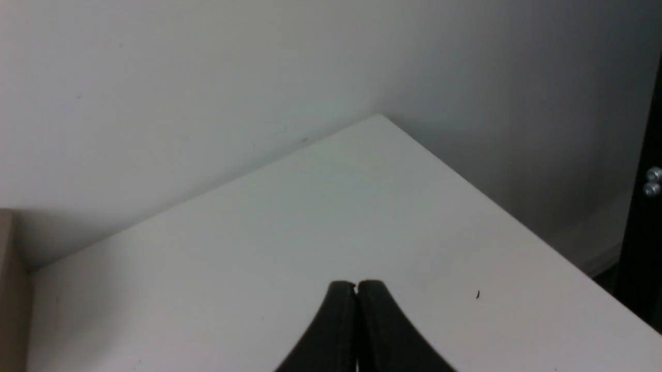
camera-to-pixel (277,72) distance: 577 millimetres
pixel (404,205) or pixel (554,303) farther away: pixel (404,205)
sensor-to-pixel (416,252) distance: 452 millimetres
pixel (200,201) vs pixel (332,339) farther: pixel (200,201)
camera range to pixel (417,50): 643 millimetres
line length pixel (416,252) to pixel (200,201): 297 millimetres
